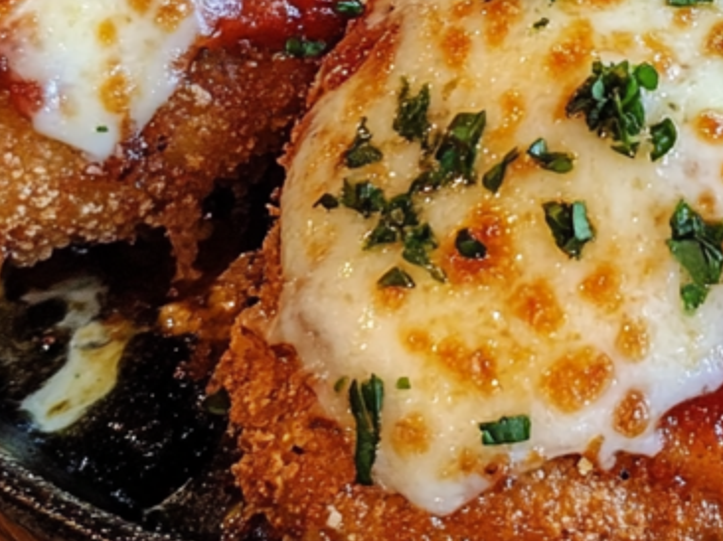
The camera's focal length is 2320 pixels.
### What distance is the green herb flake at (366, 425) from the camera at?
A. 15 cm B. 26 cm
B

